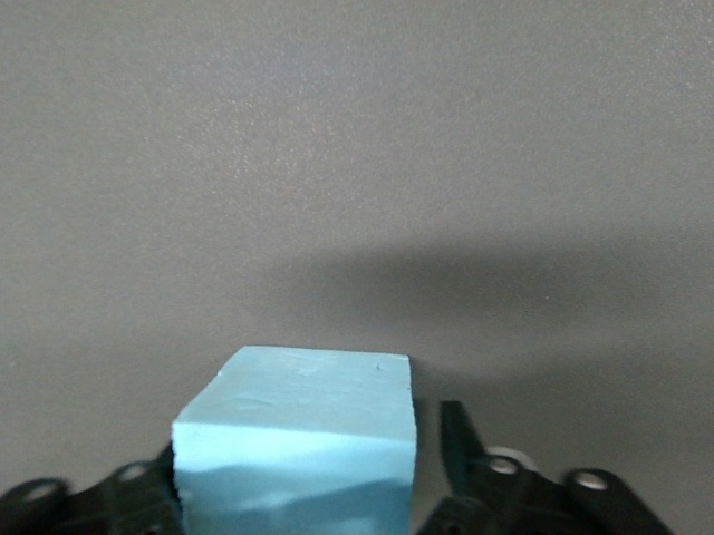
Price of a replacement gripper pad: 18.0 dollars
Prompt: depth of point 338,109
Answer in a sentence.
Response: It's roughly 14.8 cm from the lens.

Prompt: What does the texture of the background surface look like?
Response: It looks finely speckled and grainy.

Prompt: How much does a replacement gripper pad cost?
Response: A replacement gripper pad costs 18.0 dollars.

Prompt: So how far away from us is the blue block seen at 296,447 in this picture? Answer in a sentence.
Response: The blue block seen at 296,447 sits about 10.2 cm away.

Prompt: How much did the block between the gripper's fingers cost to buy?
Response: Can't tell from the photo.

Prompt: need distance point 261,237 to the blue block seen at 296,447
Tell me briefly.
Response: Just about 7.8 cm.

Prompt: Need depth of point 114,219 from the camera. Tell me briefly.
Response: Maybe 15.7 cm.

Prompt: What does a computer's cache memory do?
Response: It keeps frequently used data close at hand so the processor can get to it faster.

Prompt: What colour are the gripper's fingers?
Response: The gripper's fingers are black.

